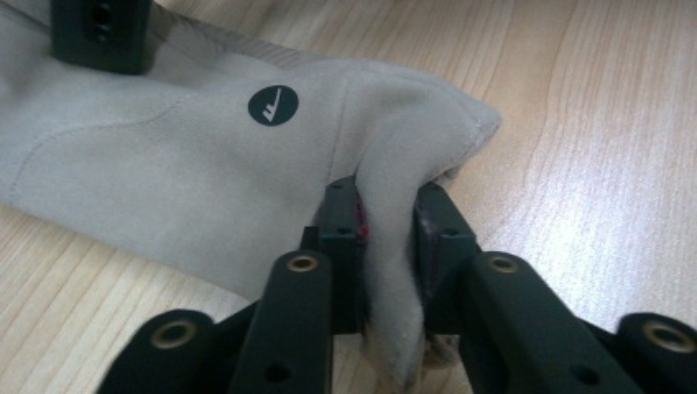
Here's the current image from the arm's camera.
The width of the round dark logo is 0.017 m.
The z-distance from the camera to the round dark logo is 0.122 m.
